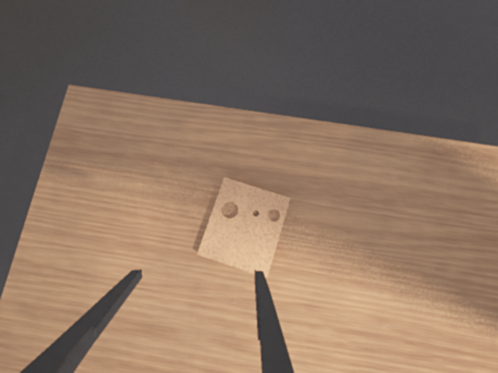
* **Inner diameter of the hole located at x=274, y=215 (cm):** 1.5
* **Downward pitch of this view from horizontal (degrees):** 80
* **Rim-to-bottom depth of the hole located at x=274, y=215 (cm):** 0.6
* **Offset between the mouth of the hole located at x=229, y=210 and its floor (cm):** 0.8
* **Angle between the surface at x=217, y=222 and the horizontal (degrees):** 0
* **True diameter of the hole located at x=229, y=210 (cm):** 2.0
